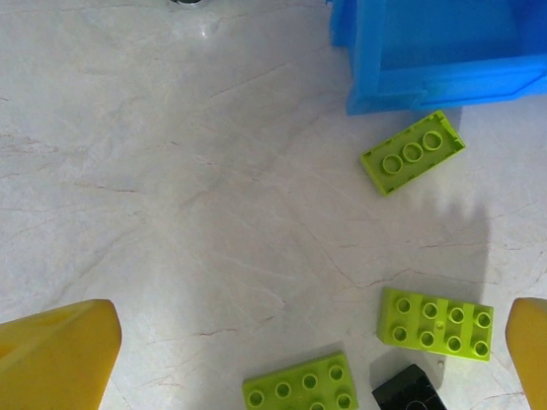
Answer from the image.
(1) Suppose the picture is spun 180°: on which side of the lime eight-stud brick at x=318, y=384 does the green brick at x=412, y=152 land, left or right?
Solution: left
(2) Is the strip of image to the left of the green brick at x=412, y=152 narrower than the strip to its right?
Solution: no
